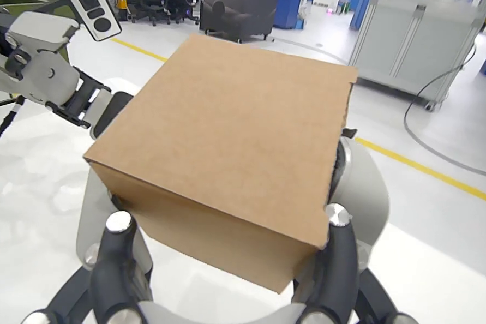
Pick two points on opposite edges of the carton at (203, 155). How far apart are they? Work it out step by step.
True span ≈ 7.5 cm
Edge pixels: (103, 134), (330, 183)
Span in pixels = √((330 − 103)² + (183 − 134)²) = 232 px
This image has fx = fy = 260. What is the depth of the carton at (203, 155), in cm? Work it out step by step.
Distance = focal length × true span ÷ span in pixels = 260 × 7.5 ÷ 232 = 8.4 cm
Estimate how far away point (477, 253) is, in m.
1.106
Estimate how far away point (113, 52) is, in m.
2.974
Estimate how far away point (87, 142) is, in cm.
44.6
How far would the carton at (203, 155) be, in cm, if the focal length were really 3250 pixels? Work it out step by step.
Distance = focal length × true span ÷ span in pixels = 3250 × 7.5 ÷ 232 = 105.1 cm
